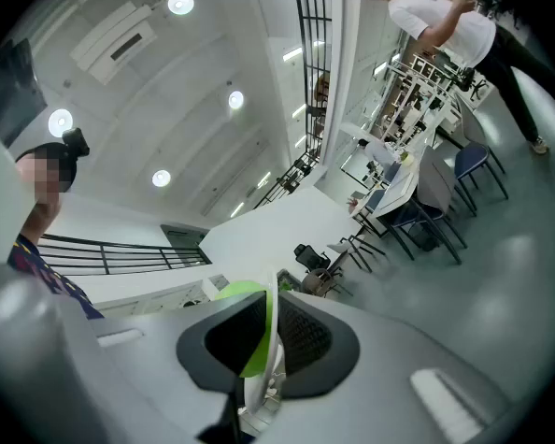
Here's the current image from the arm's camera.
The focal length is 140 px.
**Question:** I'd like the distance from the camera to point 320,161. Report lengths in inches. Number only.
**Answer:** 241.0

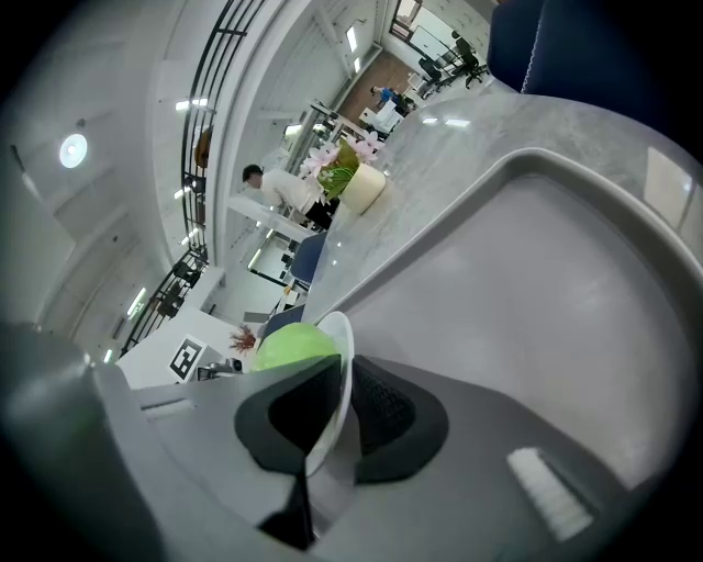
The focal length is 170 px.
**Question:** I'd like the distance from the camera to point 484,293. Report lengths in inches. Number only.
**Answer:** 3.8

